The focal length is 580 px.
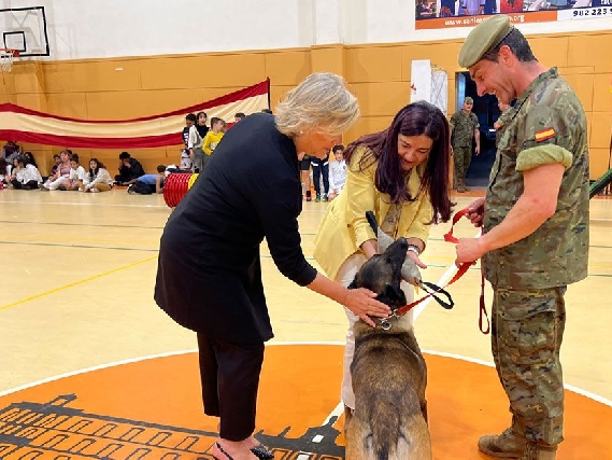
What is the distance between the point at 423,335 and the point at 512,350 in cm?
192

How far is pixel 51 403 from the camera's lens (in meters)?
3.32

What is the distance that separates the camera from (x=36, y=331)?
4.57 m

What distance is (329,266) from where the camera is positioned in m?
2.85

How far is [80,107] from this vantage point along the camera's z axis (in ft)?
51.4

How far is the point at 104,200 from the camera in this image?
12.6 meters

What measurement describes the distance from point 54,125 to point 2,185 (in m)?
2.28

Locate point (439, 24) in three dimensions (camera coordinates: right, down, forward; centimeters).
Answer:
(294, -454, 1277)

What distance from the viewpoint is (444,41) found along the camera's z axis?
12.7 m

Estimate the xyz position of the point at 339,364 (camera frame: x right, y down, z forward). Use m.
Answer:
(0.22, 0.89, 3.82)

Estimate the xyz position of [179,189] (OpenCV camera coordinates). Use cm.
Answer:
(-224, -72, 1014)

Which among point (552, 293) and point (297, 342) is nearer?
point (552, 293)

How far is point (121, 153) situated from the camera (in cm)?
1527

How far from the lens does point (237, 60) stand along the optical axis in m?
14.2

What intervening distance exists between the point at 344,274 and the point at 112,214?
28.0 ft

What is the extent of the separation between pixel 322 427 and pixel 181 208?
143 centimetres

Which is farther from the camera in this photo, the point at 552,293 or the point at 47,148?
the point at 47,148

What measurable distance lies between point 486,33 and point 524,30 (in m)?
11.4

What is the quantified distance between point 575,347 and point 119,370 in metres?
3.13

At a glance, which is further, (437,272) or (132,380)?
(437,272)

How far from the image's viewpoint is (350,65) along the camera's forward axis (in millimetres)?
13388

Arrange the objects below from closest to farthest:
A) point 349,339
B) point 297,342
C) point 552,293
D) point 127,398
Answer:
point 552,293
point 349,339
point 127,398
point 297,342

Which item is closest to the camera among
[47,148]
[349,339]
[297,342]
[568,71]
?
[349,339]
